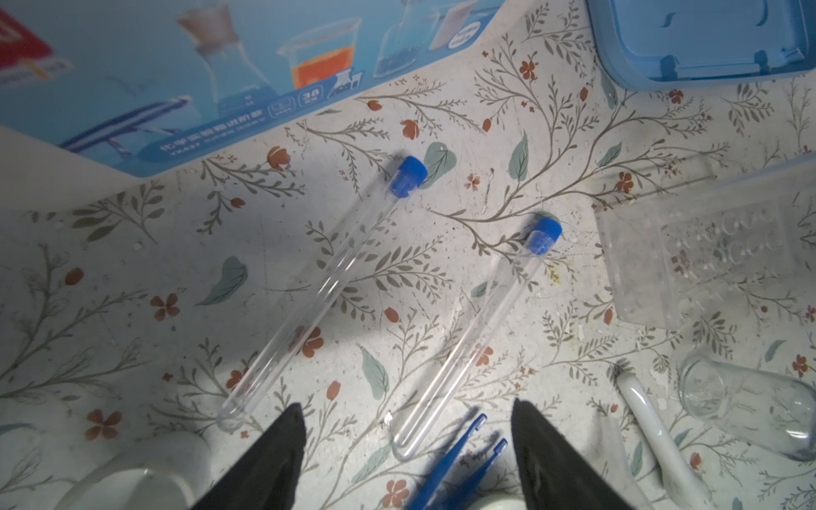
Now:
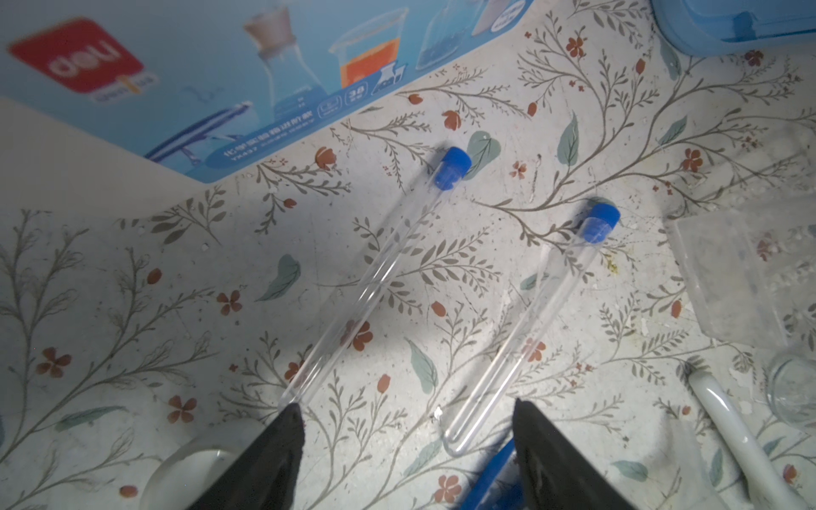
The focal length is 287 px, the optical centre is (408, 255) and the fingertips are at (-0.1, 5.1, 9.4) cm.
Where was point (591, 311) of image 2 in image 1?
[535, 318]
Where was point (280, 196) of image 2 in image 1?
[227, 194]
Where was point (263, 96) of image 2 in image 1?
[204, 92]
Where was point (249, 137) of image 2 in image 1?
[190, 132]
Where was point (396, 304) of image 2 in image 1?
[348, 309]
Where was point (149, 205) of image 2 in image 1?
[68, 198]
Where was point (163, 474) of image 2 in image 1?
[76, 498]
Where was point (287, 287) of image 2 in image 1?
[231, 291]
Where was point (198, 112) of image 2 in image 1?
[125, 103]
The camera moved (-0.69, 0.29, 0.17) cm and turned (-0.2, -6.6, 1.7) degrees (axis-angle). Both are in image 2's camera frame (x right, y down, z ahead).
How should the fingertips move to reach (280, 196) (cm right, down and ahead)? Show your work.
Match in image 1: (227, 194)
Lens distortion: small
Corrected for the turn = (227, 194) rotated by (0.2, 6.6, -1.7) degrees = (269, 201)
Disparity in x = 269 - 280 = -11 px
Pixels from centre = 269 - 408 = -139 px
Depth = (focal length * move right - pixels from centre * move ahead) / disparity = (287 * (-0.69) - (-139) * 0.17) / (-11) = (-198.03 - (-23.63)) / (-11) = -174.4 / (-11) = 15.9 cm
Right of the camera ~ -7.1 cm
Down from the camera ~ -3.0 cm
Offset = (right, down, depth) - fingertips = (-7.1, -3.0, 15.9) - (-0.1, 5.1, 9.4) = (-7.0, -8.1, 6.5) cm
Would closing now pinch that exact spot? no
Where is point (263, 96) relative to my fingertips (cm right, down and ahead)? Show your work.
Match in image 1: (204, 92)
Lens distortion: small
Corrected for the turn = (204, 92) rotated by (0.2, 6.6, -1.7) degrees = (246, 108)
Disparity in x = 246 - 263 = -17 px
Pixels from centre = 246 - 408 = -162 px
Depth = (focal length * move right - pixels from centre * move ahead) / disparity = (287 * (-0.69) - (-162) * 0.17) / (-17) = (-198.03 - (-27.54)) / (-17) = -170.49 / (-17) = 10.0 cm
Right of the camera ~ -5.1 cm
Down from the camera ~ -5.2 cm
Offset = (right, down, depth) - fingertips = (-5.1, -5.2, 10.0) - (-0.1, 5.1, 9.4) = (-5.0, -10.3, 0.6) cm
Would closing now pinch that exact spot? no
